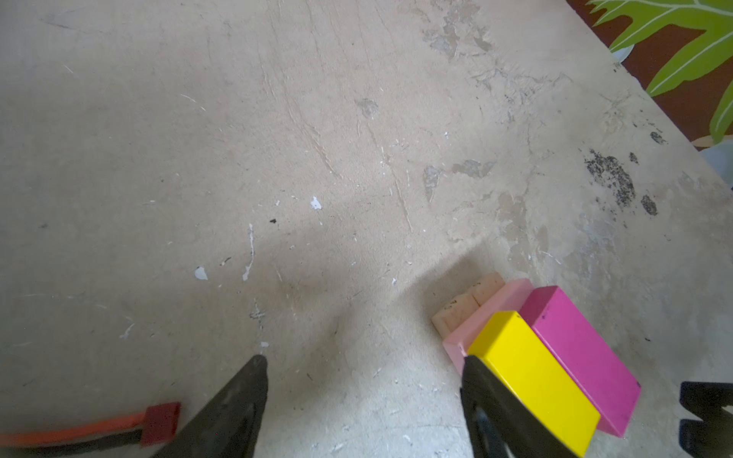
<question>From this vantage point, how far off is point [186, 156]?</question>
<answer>153 mm</answer>
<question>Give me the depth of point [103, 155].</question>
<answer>142 mm</answer>
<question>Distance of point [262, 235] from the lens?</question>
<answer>149 mm</answer>
